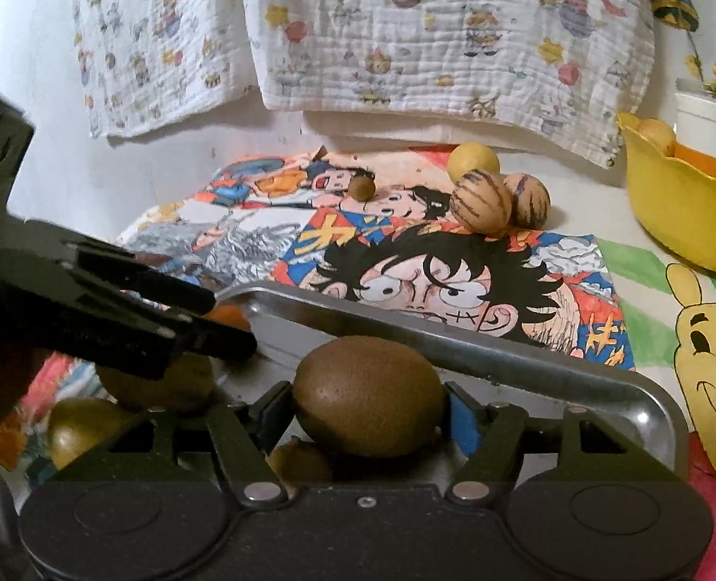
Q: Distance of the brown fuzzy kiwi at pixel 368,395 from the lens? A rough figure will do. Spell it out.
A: Eleven centimetres.
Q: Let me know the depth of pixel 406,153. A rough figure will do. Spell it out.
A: Forty-three centimetres.
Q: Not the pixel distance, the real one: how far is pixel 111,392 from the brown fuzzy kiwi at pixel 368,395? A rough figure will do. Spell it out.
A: Fourteen centimetres.
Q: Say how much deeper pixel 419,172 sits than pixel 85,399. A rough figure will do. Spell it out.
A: Twenty-seven centimetres.
